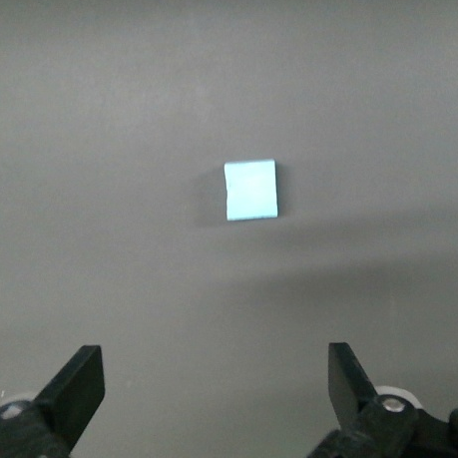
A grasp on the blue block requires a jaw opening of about 5.4 centimetres.
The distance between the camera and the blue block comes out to 43.7 centimetres.
